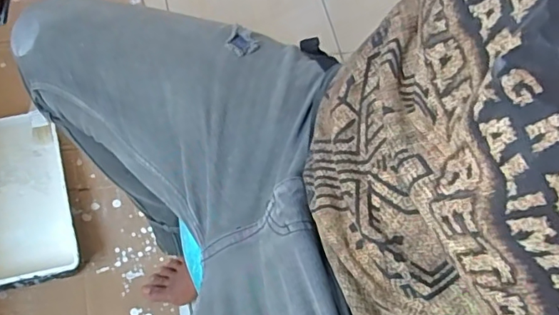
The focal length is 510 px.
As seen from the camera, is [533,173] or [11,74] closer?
[533,173]

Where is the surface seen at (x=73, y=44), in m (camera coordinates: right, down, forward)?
(-0.231, -0.127, 0.550)

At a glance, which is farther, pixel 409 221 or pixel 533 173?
pixel 409 221

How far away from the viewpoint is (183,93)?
1.686ft

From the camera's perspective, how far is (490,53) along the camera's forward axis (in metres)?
0.260

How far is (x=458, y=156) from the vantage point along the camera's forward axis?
0.273 meters

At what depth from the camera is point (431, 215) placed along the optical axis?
27.2cm

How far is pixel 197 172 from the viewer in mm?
491

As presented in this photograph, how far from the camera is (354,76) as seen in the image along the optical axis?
14.68 inches

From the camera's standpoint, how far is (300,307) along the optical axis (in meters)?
0.385

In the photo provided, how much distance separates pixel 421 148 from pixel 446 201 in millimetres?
49

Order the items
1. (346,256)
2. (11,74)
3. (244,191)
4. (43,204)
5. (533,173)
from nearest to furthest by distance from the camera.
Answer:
(533,173)
(346,256)
(244,191)
(43,204)
(11,74)

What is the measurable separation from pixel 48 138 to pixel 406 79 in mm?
845

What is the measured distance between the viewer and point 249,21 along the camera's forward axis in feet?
4.275

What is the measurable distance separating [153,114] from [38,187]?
558 millimetres

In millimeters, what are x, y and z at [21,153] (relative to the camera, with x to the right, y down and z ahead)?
(-523, -10, 963)

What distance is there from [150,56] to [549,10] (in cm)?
39.3

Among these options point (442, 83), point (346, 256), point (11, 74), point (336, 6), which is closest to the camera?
point (442, 83)

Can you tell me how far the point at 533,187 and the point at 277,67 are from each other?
1.118 feet

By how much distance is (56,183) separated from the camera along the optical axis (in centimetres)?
95.4

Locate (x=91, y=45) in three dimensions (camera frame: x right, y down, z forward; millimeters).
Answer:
(-208, -124, 546)

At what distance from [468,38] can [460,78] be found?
20 mm

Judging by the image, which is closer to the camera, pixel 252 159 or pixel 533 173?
pixel 533 173
